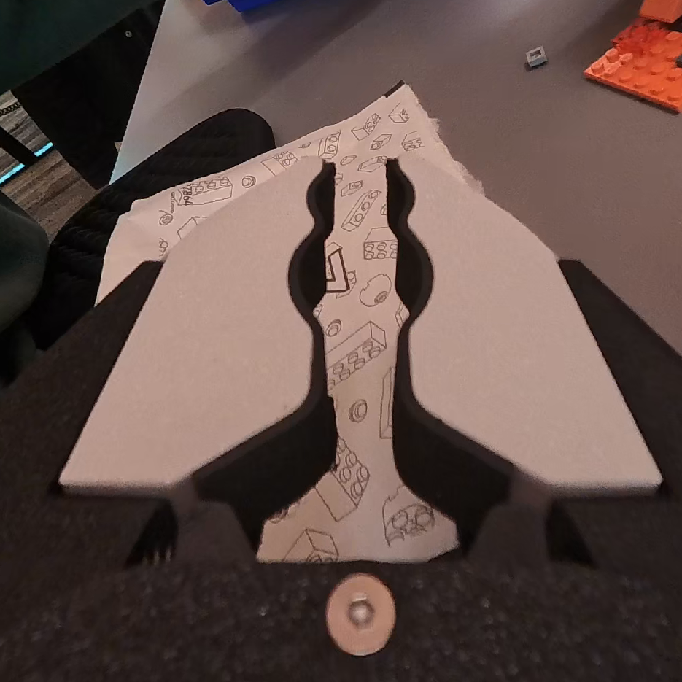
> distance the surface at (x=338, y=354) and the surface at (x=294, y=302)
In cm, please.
The distance is about 12.4 cm.
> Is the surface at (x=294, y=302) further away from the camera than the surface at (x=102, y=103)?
no
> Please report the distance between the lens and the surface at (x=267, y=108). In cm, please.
Looks like 37.7 cm.
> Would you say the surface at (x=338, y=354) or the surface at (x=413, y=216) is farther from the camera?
I'd go with the surface at (x=338, y=354).
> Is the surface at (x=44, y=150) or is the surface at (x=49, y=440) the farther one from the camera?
The surface at (x=44, y=150) lies farther out.
